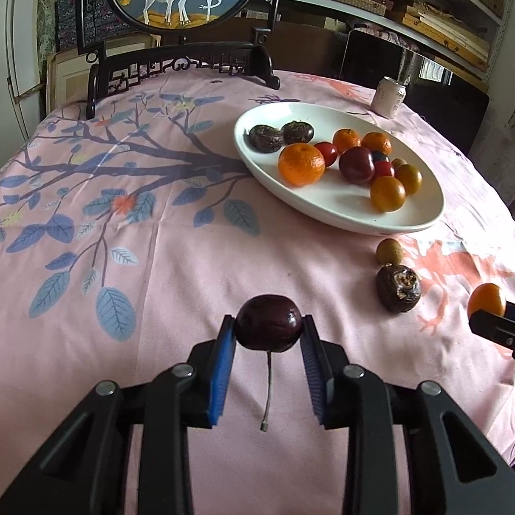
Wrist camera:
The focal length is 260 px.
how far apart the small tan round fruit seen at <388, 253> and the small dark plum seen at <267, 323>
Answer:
141 millimetres.
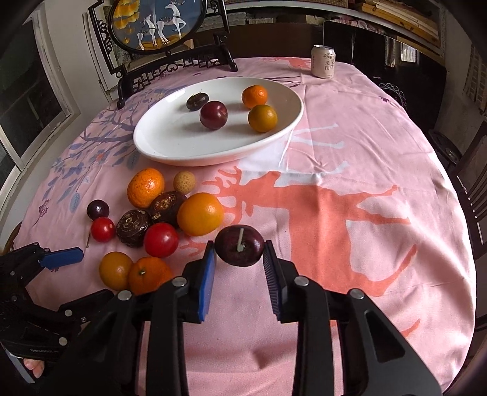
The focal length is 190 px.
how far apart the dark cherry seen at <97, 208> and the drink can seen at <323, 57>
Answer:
543 millimetres.
